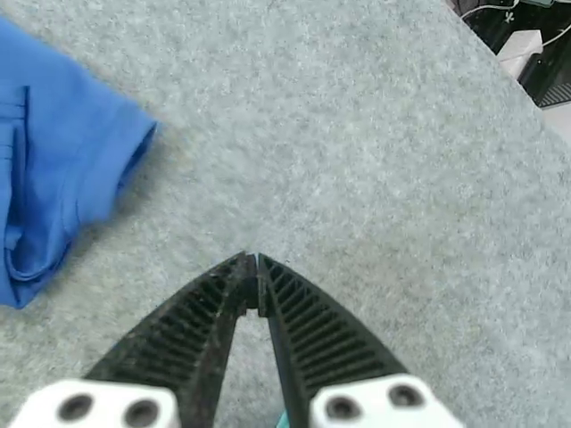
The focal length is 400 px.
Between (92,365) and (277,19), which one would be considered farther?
(277,19)

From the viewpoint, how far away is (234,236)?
238 millimetres

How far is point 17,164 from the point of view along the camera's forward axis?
203 mm

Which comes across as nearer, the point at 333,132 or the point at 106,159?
the point at 106,159

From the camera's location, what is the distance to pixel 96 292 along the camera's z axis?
21.5 centimetres

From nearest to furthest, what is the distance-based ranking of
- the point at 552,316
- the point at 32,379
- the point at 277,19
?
the point at 32,379 < the point at 277,19 < the point at 552,316

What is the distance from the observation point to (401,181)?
273mm

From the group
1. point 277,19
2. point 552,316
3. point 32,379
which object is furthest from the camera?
point 552,316

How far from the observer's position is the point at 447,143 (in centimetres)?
28.5

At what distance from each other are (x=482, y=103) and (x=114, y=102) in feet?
0.81

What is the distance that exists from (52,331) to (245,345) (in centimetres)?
10.3

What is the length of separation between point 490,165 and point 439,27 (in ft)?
0.34

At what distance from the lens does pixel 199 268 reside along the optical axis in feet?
0.76

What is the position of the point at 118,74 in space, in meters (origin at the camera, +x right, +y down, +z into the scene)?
(-0.088, -0.073, 0.222)

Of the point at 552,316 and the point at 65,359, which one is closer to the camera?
the point at 65,359

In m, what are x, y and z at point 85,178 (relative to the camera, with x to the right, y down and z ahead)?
(-0.099, -0.016, 0.208)

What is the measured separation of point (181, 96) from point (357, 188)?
0.402ft

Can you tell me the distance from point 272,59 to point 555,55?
1.11 metres

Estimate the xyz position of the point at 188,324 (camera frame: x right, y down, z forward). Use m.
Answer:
(-0.022, 0.028, 0.097)

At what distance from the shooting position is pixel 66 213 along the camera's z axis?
0.674 ft

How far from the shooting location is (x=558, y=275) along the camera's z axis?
312 millimetres

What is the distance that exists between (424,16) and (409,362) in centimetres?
23.6

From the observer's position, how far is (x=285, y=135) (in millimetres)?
250
